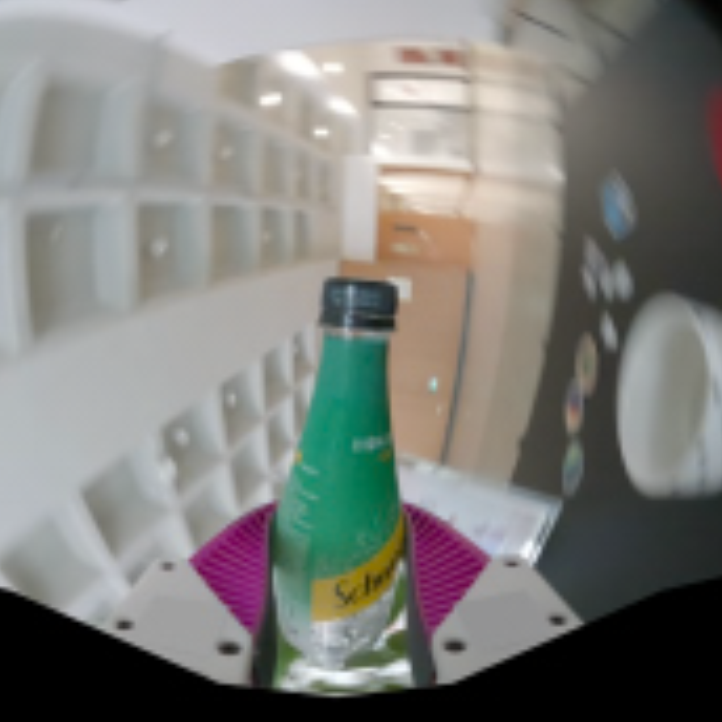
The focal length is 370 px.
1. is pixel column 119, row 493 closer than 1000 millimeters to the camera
no
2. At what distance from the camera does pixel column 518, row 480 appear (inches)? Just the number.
25.4
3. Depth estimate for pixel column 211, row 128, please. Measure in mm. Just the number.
3031
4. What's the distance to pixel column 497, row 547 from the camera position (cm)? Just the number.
45.8
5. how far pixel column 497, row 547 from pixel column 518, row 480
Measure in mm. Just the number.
220
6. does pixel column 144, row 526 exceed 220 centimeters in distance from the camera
yes
